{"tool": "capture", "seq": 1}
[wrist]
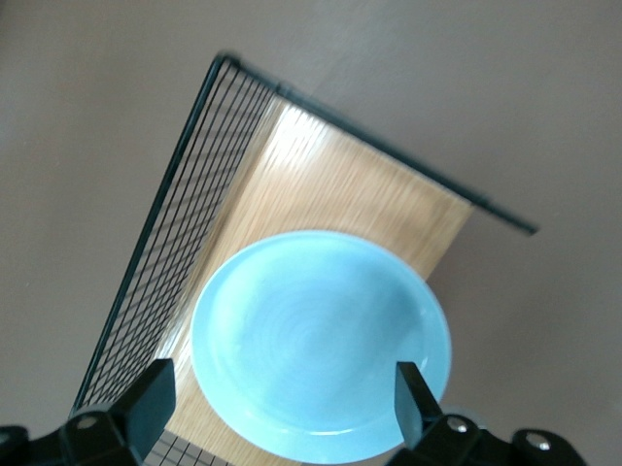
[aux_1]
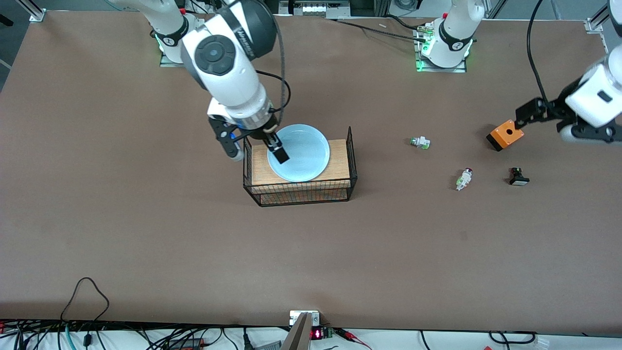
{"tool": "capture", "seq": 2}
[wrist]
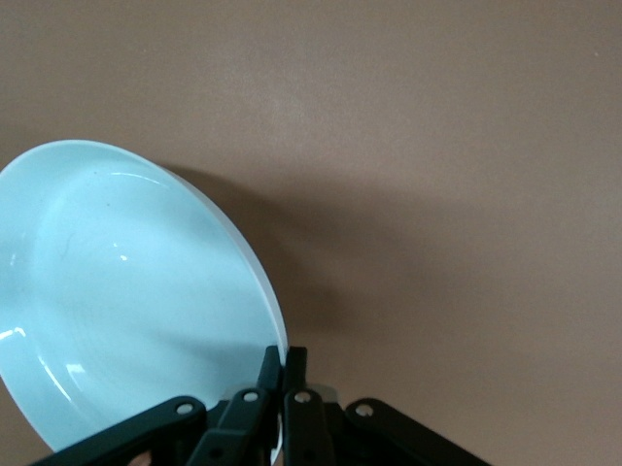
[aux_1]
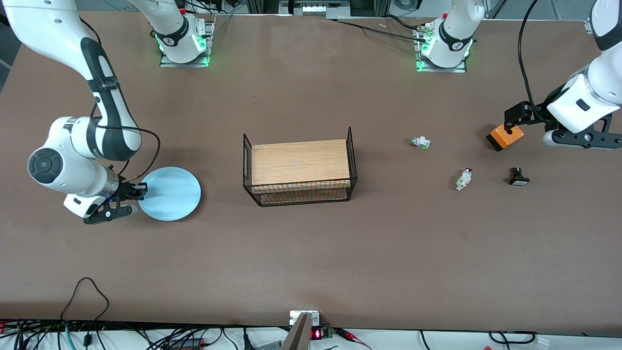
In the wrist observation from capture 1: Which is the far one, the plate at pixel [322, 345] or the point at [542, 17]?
the point at [542, 17]

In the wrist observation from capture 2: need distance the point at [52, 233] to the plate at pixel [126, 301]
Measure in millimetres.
48 millimeters

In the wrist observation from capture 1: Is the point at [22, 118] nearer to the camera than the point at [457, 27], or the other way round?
the point at [457, 27]

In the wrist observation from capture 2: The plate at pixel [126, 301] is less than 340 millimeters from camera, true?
yes

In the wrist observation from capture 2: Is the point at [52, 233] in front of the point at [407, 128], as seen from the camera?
yes

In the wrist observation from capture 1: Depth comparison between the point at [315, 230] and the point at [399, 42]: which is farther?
the point at [399, 42]

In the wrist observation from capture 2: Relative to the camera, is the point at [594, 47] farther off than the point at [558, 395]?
no

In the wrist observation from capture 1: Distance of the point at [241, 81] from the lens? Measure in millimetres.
399 millimeters

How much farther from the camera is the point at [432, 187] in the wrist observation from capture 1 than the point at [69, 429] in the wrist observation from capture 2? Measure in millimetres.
57 millimeters

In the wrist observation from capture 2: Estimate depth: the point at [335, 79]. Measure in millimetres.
216 millimeters

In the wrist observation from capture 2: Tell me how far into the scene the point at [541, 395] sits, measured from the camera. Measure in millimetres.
254 millimeters

